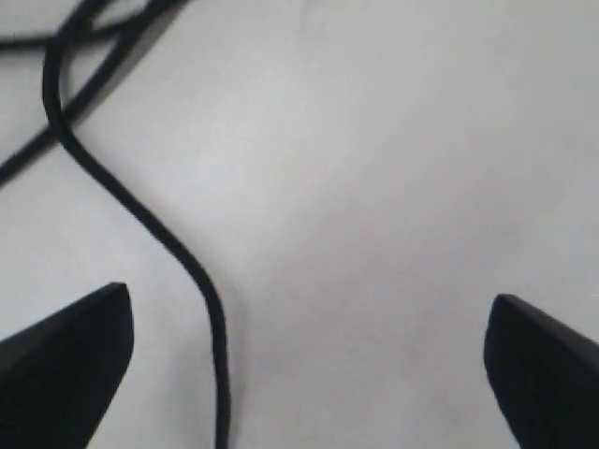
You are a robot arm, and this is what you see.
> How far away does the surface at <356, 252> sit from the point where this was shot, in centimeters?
21.6 centimeters
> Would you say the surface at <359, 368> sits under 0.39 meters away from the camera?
Yes
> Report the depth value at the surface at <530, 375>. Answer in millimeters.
101 millimeters
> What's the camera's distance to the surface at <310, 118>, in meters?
0.212 meters
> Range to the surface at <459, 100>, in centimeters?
21.3 centimeters
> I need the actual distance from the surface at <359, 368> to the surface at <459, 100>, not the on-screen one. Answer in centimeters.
13.2 centimeters
